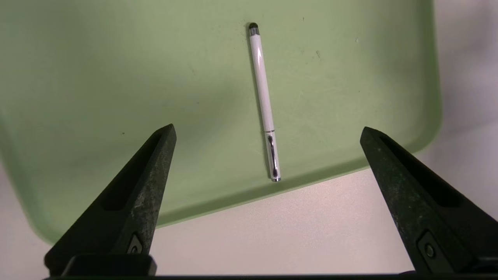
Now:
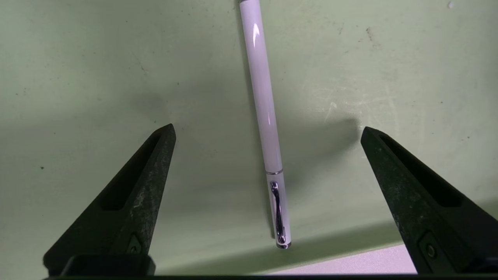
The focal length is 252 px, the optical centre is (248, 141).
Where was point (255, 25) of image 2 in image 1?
[258, 51]
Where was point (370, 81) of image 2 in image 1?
[320, 79]
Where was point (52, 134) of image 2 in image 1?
[133, 111]
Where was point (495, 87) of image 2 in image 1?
[385, 83]
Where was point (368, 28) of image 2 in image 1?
[316, 51]
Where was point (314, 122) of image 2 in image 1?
[291, 102]
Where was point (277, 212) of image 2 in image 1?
[272, 157]
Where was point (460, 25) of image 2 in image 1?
[363, 50]
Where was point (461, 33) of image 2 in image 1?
[364, 54]
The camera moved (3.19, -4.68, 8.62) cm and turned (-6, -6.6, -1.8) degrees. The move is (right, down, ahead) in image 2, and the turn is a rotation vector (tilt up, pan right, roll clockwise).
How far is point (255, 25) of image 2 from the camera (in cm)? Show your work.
In image 1: (258, 51)
Lens distortion: small
Without the rotation = (258, 51) rotated by (6, 6.6, 1.8) degrees = (292, 19)
Parallax in x = 292 - 255 = 37 px
Pixels from centre = 292 - 248 = 44 px
Depth = (focal length × move right - pixels from centre × move ahead) / parallax = (252 × 3.19 - 44 × 8.62) / 37 = (803.88 - 379.28) / 37 = 424.6 / 37 = 11.5 cm
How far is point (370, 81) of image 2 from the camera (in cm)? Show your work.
In image 1: (320, 79)
Lens distortion: small
Without the rotation = (320, 79) rotated by (6, 6.6, 1.8) degrees = (358, 50)
Parallax in y = 50 - 81 = -31 px
Pixels from centre = 50 - 141 = -91 px
Depth = (focal length × move down - pixels from centre × move ahead) / parallax = (252 × (-4.68) - (-91) × 8.62) / (-31) = (-1179.36 - (-784.42)) / (-31) = -394.94 / (-31) = 12.7 cm
